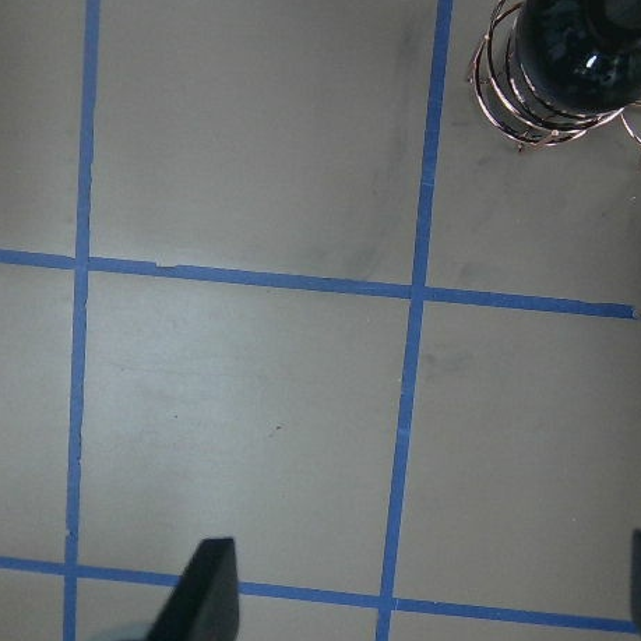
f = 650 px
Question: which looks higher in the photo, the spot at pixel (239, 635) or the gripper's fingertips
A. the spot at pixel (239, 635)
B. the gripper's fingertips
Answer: B

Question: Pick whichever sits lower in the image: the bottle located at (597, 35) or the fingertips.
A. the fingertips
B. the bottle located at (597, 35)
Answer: A

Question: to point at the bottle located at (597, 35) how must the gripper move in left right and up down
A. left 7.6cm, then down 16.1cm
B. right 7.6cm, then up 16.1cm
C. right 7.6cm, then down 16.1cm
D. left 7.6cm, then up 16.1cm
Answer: B

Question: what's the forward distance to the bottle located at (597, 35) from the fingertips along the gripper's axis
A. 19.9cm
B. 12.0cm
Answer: B

